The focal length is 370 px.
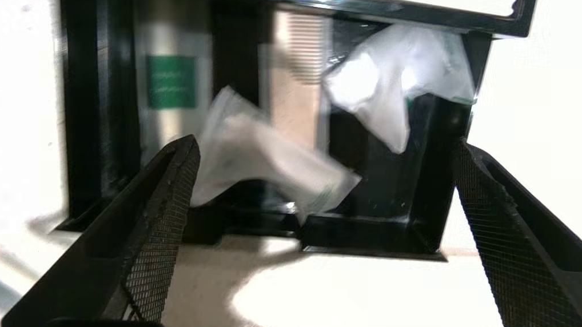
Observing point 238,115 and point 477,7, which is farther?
point 238,115

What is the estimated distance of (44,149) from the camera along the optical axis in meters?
0.23

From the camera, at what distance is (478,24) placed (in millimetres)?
165

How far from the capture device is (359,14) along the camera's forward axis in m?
0.17

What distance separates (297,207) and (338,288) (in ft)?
0.28

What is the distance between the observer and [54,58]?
21.7 centimetres

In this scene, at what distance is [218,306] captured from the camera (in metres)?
0.26

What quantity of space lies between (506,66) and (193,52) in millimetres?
208

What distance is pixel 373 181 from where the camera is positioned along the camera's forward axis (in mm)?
231

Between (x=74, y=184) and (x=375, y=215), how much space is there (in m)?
0.17

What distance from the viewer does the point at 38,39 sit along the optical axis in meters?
0.21

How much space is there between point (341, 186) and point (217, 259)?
3.99 inches

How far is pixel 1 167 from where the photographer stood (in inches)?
8.93

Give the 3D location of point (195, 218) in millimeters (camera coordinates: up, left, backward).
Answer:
(-31, 54, -209)

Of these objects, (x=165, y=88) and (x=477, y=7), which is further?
(x=165, y=88)

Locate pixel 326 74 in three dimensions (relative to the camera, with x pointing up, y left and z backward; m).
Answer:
(0.050, -0.020, -0.210)
